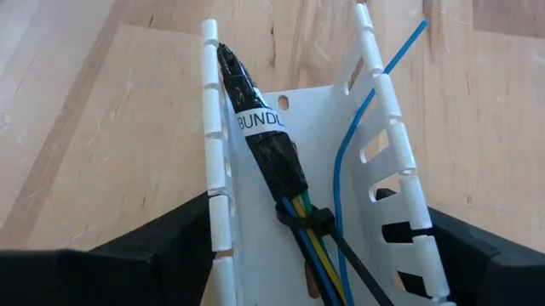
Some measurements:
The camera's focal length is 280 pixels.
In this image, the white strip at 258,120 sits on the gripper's left.
